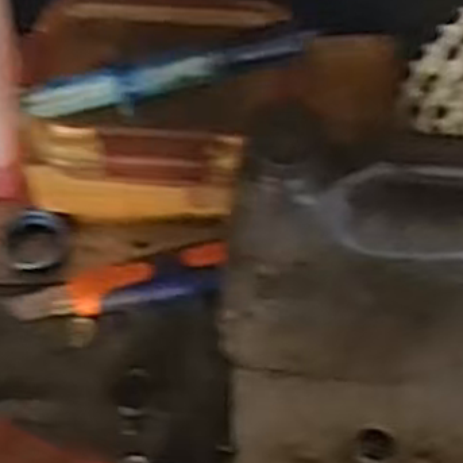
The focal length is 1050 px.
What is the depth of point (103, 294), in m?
0.60
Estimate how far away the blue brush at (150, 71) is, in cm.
52.6
